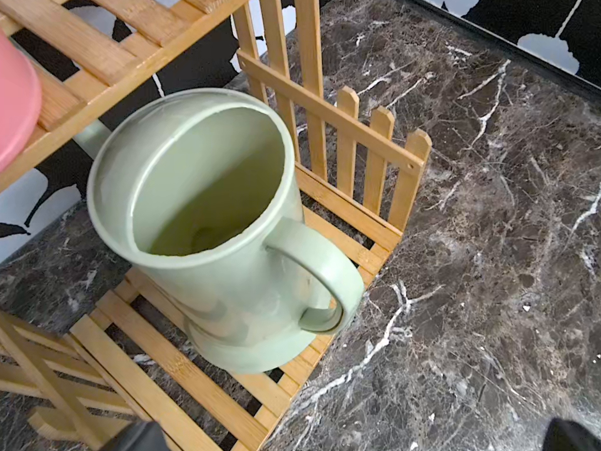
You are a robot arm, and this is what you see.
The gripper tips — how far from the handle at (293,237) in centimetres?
12.4 cm, roughly.
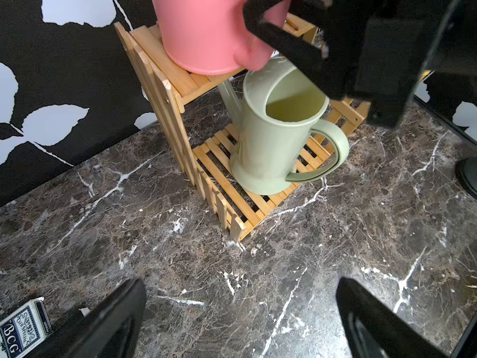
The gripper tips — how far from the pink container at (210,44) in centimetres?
16.3 cm, roughly.
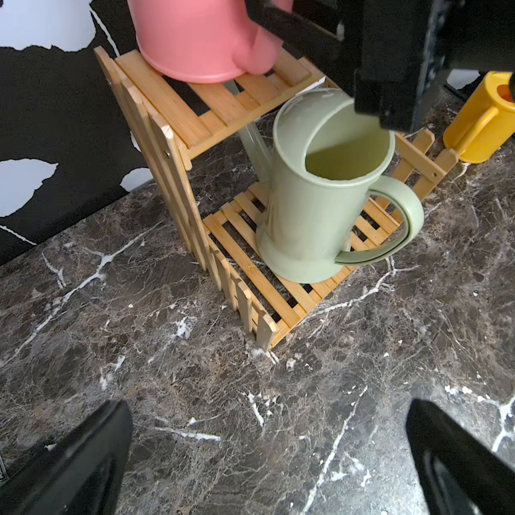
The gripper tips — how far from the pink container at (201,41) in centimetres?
18.6 cm, roughly.
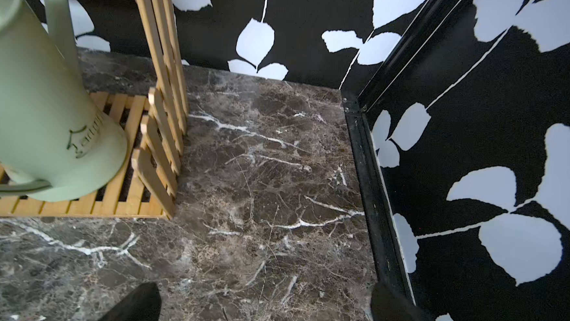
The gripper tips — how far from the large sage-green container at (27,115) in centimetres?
25.9 cm, roughly.
